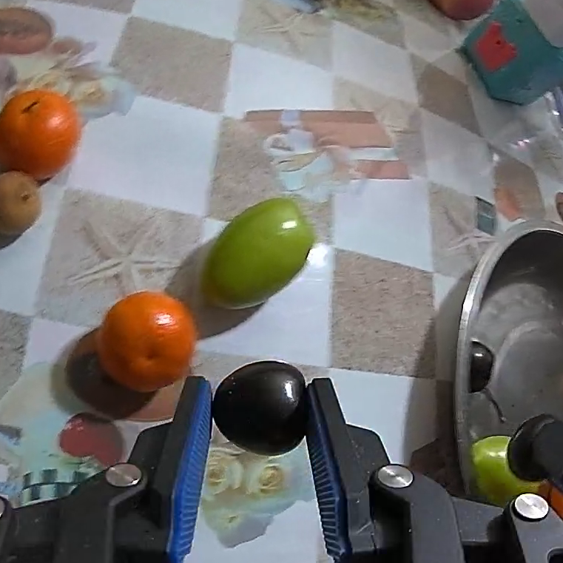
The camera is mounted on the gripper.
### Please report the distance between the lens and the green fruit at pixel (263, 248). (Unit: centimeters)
The depth is 17.8 centimeters.

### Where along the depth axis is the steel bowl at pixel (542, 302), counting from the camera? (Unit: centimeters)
I'd say 27.6 centimeters.

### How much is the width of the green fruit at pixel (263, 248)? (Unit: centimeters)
Roughly 3.4 centimeters.

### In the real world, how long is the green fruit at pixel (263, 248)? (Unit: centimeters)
I make the green fruit at pixel (263, 248) about 5.2 centimeters.

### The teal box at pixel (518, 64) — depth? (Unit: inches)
12.0 inches or so.

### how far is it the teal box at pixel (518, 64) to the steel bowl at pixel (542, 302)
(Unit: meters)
Close to 0.197 meters.

